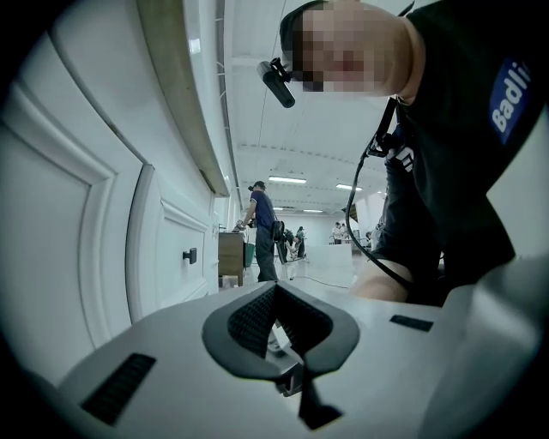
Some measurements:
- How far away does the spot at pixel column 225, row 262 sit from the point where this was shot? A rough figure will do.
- 1.5m
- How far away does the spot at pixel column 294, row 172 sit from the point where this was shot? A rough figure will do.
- 4.1m
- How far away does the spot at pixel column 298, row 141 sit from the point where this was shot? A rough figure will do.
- 2.8m
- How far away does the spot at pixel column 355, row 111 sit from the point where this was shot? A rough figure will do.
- 1.8m
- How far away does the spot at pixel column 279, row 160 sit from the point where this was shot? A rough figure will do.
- 3.5m
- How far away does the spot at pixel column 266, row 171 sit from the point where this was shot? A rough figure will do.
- 4.0m
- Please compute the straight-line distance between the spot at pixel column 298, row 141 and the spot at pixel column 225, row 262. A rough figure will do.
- 3.0m
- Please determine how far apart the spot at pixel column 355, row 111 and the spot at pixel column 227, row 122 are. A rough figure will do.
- 2.5m
